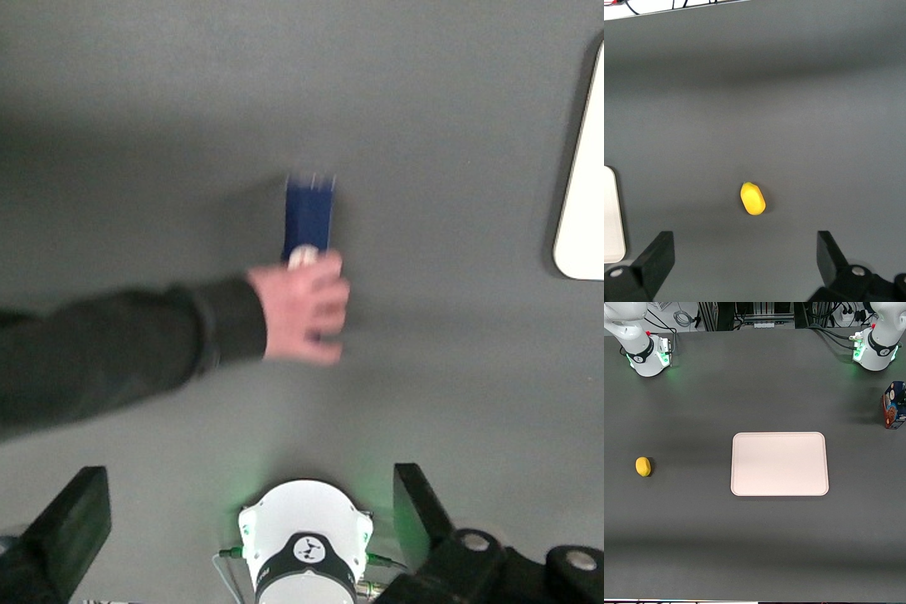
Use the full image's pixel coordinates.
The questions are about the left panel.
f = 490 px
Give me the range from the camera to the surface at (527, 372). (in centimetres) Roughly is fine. 59 cm
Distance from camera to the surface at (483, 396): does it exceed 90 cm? No
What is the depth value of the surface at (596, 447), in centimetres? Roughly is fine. 63 cm
